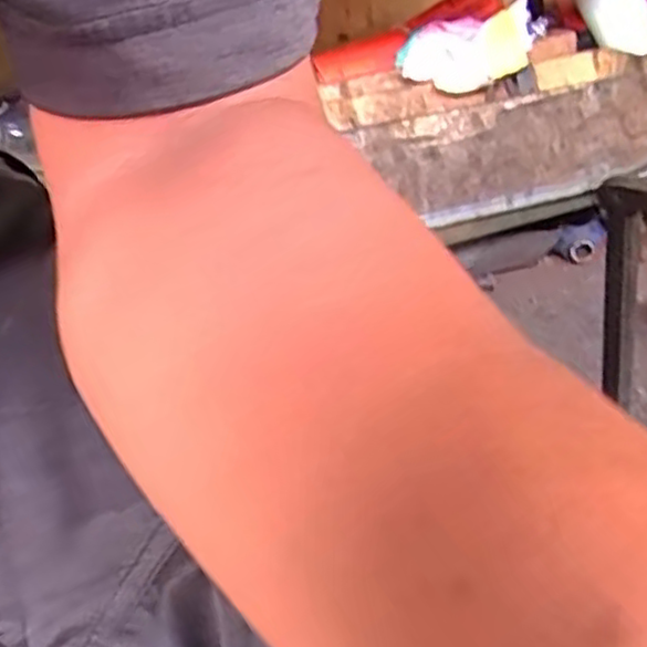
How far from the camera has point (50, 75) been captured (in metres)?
0.204

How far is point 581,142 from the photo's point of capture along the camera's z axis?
1.073 metres

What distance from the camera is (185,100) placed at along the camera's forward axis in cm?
19.1

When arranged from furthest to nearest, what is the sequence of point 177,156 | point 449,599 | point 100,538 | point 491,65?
point 491,65, point 100,538, point 177,156, point 449,599

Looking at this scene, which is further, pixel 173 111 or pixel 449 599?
pixel 173 111

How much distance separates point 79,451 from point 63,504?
0.62 inches

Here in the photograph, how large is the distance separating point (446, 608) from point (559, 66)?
51.36 inches

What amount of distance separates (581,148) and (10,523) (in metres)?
1.014

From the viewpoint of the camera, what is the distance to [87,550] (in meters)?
0.215

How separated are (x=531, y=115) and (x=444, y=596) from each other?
1.065m

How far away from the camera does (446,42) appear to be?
3.987ft

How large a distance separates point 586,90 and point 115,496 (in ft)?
3.268

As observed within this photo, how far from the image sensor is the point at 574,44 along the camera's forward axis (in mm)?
1252

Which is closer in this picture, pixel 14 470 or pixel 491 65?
pixel 14 470

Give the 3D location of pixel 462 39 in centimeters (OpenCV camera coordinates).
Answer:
(21.0, -42.8, 119.3)

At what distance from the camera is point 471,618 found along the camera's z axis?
0.075m

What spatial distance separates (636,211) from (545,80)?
0.962 m

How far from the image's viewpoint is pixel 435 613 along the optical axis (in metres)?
0.081

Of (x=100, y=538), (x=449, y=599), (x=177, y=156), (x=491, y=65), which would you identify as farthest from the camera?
(x=491, y=65)

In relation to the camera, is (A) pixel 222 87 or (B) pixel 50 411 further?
(B) pixel 50 411

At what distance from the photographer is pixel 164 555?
0.203m

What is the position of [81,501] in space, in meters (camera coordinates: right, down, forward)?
(-0.067, 0.050, 0.216)

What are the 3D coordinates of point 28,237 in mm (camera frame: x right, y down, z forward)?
(-116, -34, 310)
